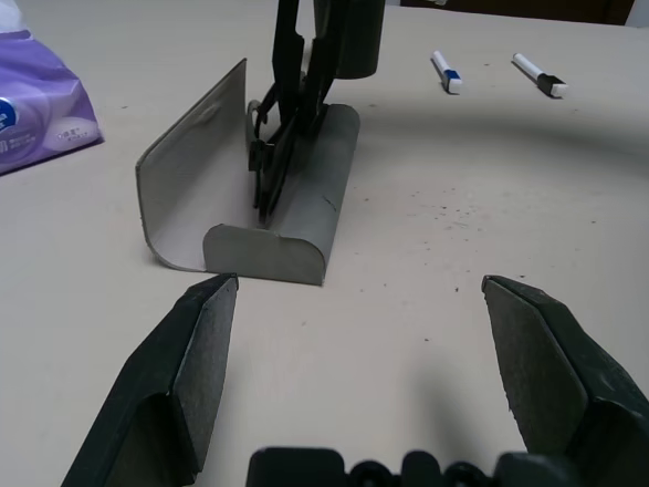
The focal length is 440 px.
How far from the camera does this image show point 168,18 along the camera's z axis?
2.073 feet

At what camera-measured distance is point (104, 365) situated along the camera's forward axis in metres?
0.162

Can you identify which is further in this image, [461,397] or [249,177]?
[249,177]

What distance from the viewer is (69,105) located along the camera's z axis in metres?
0.281

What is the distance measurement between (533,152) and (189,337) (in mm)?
280

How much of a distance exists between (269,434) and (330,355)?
0.037 metres

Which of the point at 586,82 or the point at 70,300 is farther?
the point at 586,82

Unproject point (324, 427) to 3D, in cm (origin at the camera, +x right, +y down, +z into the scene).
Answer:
(0.0, 6.1, 14.3)

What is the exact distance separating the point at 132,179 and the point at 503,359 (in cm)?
24.2

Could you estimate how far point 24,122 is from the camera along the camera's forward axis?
0.874 ft

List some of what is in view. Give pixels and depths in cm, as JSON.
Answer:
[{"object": "open grey case", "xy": [202, 185], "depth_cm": 23.9}]

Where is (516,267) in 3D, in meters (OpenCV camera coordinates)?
(0.091, 0.011, 0.203)

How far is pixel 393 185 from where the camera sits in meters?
0.262

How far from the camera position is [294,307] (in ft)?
0.609

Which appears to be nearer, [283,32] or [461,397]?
[461,397]

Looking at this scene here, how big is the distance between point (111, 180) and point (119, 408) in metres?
0.233

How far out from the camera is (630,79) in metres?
0.405

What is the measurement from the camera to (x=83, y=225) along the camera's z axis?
0.765 ft
